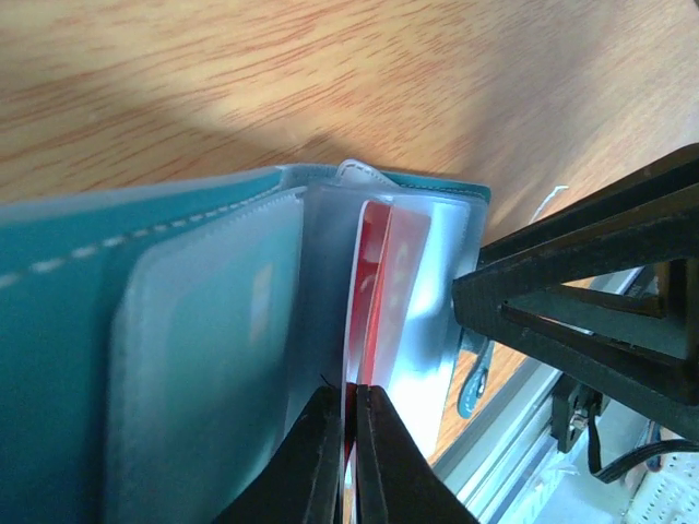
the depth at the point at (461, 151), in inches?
5.2 inches
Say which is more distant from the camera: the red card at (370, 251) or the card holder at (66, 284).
the red card
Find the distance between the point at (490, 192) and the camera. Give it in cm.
15.2 centimetres
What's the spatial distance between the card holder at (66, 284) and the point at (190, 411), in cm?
3.3 centimetres
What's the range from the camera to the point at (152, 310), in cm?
7.1 centimetres
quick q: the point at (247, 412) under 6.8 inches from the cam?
yes
